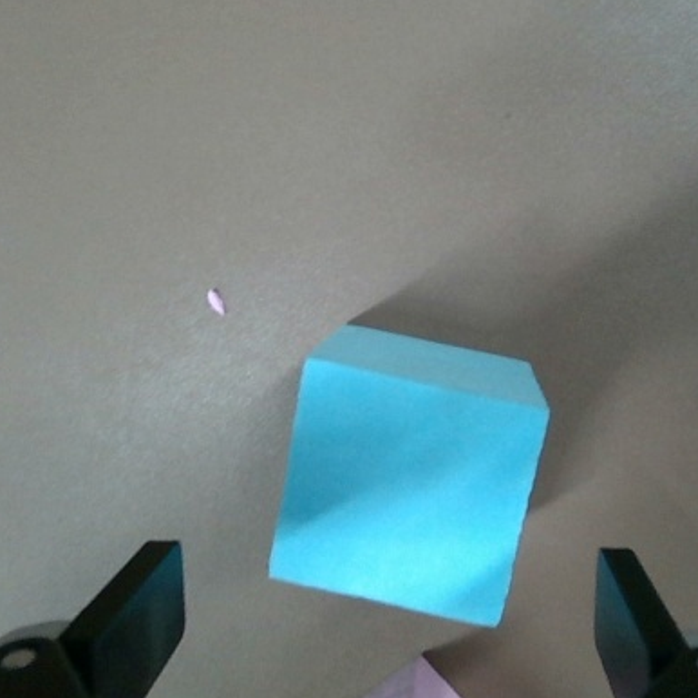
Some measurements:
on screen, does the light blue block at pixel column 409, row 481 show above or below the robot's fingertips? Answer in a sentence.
The light blue block at pixel column 409, row 481 appears above the robot's fingertips in the frame.
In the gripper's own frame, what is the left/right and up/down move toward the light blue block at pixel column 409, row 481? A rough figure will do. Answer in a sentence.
0 centimetres to the right and 2 centimetres up should do it.
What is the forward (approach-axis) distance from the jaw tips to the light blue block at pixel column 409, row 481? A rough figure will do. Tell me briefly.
Around 1 centimetre forward.
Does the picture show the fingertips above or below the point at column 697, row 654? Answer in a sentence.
The fingertips appear above the point at column 697, row 654 in the picture.
